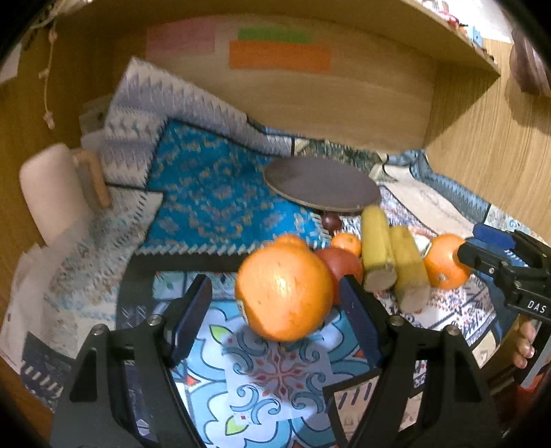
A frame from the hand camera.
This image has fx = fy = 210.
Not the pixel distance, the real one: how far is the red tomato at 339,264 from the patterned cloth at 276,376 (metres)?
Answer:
0.093 metres or so.
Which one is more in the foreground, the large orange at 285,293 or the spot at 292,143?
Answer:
The large orange at 285,293 is closer to the camera.
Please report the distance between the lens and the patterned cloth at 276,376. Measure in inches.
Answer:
Depth: 4.5 inches.
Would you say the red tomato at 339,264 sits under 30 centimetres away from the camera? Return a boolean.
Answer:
true
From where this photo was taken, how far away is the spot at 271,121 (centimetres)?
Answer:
About 40.6 centimetres.
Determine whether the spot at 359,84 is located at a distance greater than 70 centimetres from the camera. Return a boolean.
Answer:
false
